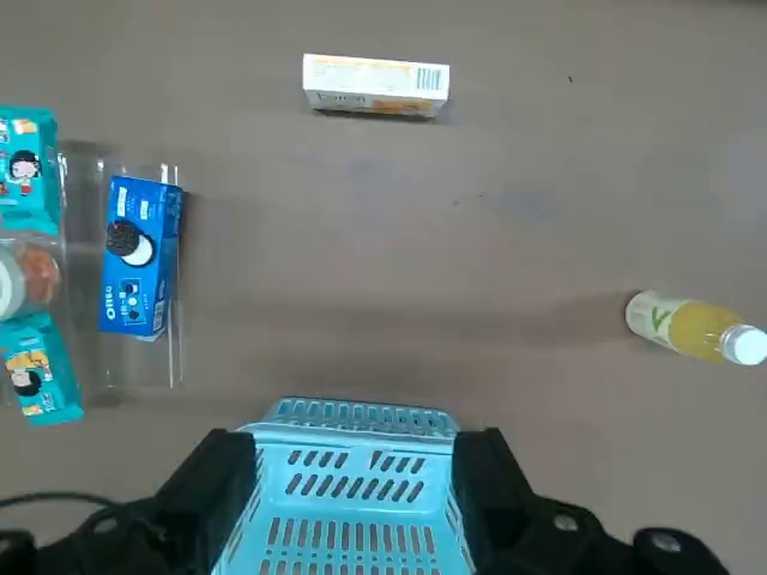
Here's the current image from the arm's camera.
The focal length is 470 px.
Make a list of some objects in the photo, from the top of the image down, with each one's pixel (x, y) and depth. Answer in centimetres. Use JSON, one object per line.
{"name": "white small box", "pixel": [331, 83], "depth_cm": 49.3}
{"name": "teal snack packet", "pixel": [30, 200], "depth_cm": 46.0}
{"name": "blue Oreo cookie box", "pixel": [139, 270], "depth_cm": 51.7}
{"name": "clear jar white lid", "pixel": [12, 279], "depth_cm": 42.8}
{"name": "yellow drink bottle", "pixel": [708, 332], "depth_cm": 47.7}
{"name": "teal snack packet", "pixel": [35, 357], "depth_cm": 48.3}
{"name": "clear plastic tray", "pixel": [107, 365], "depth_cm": 61.4}

